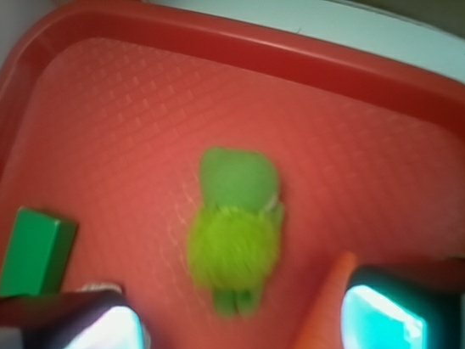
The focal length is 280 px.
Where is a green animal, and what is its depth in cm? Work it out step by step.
Position in the image: (234, 238)
Endpoints: (223, 315), (247, 150)
Size in pixels = sqrt((247 - 223)**2 + (315 - 150)**2) = 167 px
True size ~ 7.4 cm
Distance = focal length * true size / size in pixels = 280 * 7.4 / 167 = 12.4 cm
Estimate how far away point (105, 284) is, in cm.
14.7
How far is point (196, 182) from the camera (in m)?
0.148
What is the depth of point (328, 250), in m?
0.138
